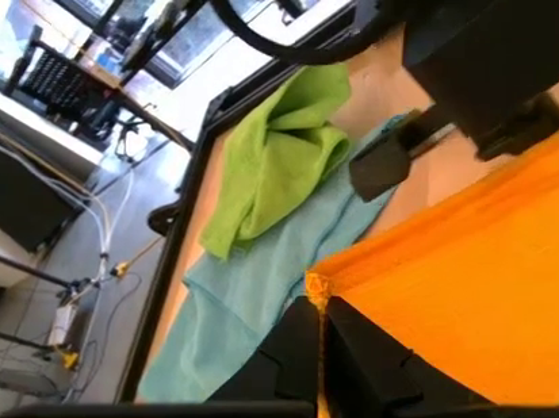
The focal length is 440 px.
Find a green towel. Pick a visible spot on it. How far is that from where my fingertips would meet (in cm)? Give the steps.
Where the fingertips would meet: at (317, 324), depth ≈ 11.0 cm
Green towel: at (287, 148), depth ≈ 45.4 cm
Ahead = object depth − fingertip depth = 45.4 − 11.0 = 34.4 cm
Right of the fingertips ≈ 0.1 cm
Down from the fingertips ≈ -12.2 cm
Straight-line distance = √(ahead² + right² + down²) = √(34.4² + 0.1² + (-12.2)²) = 36.5 cm
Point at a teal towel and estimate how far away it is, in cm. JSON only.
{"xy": [244, 288], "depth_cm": 46.5}
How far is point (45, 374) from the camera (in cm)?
329.6
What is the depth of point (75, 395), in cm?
292.1
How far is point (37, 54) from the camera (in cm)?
211.4
